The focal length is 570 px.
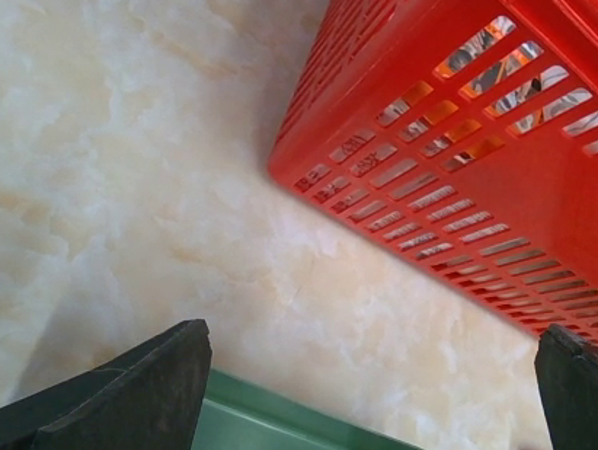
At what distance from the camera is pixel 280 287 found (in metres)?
0.36

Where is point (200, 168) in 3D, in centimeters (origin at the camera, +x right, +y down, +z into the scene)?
(-6.0, -3.4, 36.1)

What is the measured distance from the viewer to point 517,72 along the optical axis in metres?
0.22

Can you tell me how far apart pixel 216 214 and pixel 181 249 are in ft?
0.11

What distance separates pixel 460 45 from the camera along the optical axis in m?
0.22

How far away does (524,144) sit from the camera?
257 mm

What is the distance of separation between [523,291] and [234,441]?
8.76 inches

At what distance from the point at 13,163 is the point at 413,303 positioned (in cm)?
26.8

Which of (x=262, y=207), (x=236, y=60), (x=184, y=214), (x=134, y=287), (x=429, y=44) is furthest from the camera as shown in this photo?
(x=236, y=60)

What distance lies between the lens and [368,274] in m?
0.40

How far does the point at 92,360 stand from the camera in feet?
0.97

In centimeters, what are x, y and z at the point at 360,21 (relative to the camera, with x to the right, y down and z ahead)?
(3.4, -11.0, 31.3)

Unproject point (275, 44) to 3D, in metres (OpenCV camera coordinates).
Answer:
(-0.016, -0.130, 0.424)

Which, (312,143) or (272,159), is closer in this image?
(312,143)

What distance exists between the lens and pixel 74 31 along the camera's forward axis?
13.74 inches

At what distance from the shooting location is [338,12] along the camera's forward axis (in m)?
0.39

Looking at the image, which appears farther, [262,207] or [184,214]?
[262,207]

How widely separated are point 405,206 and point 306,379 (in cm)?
12.3

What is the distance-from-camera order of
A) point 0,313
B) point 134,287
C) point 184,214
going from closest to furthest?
point 0,313
point 134,287
point 184,214

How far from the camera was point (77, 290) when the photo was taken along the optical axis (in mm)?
302

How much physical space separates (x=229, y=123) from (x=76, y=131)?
0.308 feet

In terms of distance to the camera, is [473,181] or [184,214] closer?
[473,181]

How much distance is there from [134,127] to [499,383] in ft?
1.07
